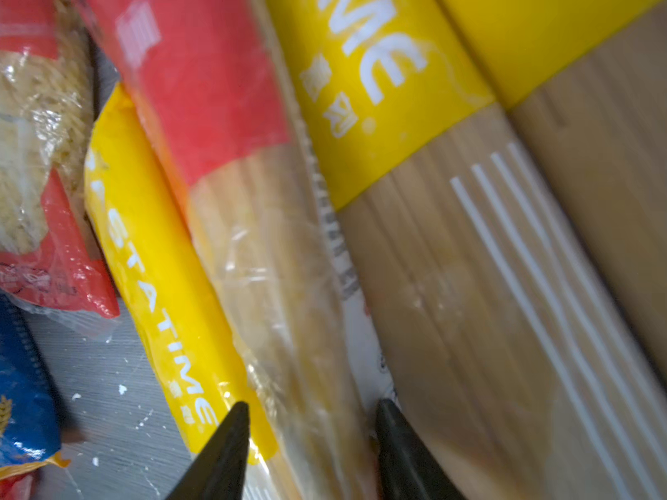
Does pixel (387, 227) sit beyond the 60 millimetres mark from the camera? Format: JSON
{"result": true}
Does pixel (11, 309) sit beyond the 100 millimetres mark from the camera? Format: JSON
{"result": true}
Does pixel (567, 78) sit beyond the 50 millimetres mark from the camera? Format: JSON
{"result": true}
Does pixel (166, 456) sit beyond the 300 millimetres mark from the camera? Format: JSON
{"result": false}
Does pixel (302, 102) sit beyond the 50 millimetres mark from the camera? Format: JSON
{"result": true}
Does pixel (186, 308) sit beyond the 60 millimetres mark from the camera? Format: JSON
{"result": true}
